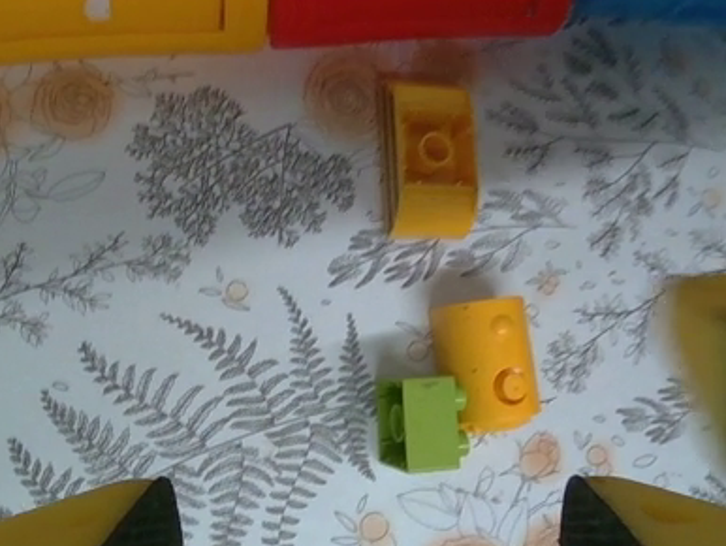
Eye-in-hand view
<question>How far from the green brick seen at (420, 422) is the yellow bin seen at (49, 19)?
A. 178 millimetres B. 472 millimetres C. 768 millimetres D. 289 millimetres</question>
<answer>A. 178 millimetres</answer>
<question>How far from the point at (110, 0) is the point at (59, 311)?
A. 54 millimetres B. 105 millimetres</question>
<answer>B. 105 millimetres</answer>
<question>How far from the point at (311, 2) is the point at (538, 12)?
A. 44 millimetres B. 199 millimetres C. 21 millimetres D. 94 millimetres</question>
<answer>D. 94 millimetres</answer>
<question>How far from the point at (627, 144) is the point at (93, 191)?
A. 432 millimetres B. 228 millimetres</question>
<answer>B. 228 millimetres</answer>
